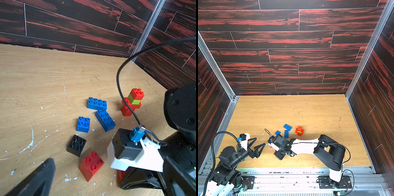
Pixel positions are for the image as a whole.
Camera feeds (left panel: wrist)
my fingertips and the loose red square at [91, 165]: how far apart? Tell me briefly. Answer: From the end effector fingertips to the loose red square at [91, 165] it is 0.129 m.
